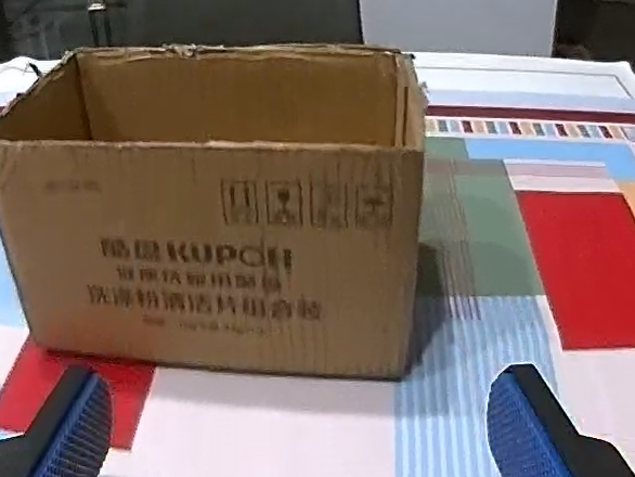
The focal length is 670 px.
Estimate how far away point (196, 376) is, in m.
0.385
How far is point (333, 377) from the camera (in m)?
0.383
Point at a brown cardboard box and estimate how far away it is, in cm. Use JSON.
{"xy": [190, 205], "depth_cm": 32.1}
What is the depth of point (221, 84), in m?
0.441
